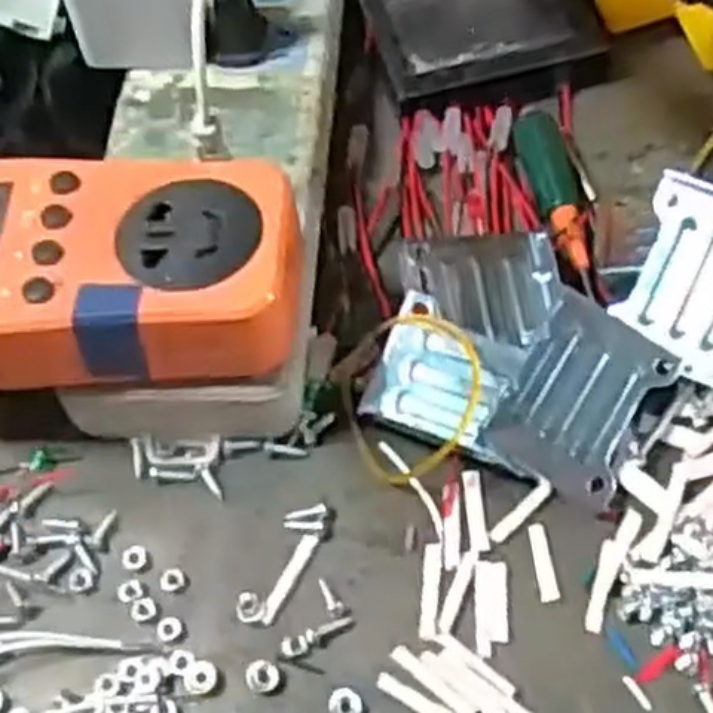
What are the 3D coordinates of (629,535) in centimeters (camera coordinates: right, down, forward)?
(8.2, 5.4, 31.9)

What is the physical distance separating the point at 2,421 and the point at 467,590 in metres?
0.16

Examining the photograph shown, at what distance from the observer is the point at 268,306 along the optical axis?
1.001 ft

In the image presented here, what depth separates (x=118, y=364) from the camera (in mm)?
317

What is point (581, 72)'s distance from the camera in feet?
1.42

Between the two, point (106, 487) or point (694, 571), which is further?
point (106, 487)

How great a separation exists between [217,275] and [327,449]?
2.78 inches

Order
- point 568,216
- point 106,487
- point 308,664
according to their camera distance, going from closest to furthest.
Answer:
1. point 308,664
2. point 106,487
3. point 568,216

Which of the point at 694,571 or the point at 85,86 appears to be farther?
the point at 85,86

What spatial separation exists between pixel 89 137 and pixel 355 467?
0.523 feet

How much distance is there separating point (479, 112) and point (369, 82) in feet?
0.16

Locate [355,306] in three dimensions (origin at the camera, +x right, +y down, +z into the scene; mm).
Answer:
(0, -17, 372)

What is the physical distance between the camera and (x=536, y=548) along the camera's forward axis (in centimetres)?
32.0

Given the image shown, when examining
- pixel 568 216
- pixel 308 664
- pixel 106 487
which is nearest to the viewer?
pixel 308 664

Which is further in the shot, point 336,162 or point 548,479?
point 336,162

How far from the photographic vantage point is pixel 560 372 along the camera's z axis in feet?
1.08

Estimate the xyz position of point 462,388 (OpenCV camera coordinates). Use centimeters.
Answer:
(3.3, 1.0, 33.6)

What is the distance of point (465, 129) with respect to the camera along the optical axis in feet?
1.36

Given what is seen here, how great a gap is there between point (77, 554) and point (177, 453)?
1.69 inches

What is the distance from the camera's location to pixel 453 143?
413 mm

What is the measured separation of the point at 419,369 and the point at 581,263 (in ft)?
0.24

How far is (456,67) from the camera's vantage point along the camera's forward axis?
1.393ft

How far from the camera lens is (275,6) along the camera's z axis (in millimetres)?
426
